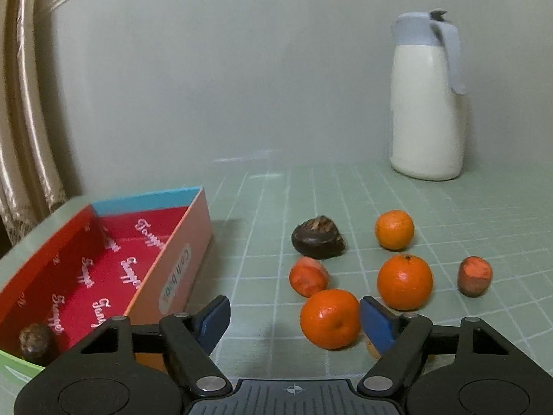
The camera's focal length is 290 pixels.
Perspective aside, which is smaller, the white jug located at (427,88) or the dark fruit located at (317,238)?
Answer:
The dark fruit
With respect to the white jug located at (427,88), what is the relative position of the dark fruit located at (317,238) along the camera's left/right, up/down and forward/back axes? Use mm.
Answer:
Left 164 millimeters, down 204 millimeters, back 77 millimeters
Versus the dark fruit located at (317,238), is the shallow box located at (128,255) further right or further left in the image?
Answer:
Left
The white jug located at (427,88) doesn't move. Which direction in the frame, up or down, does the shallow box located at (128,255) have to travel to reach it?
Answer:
Up
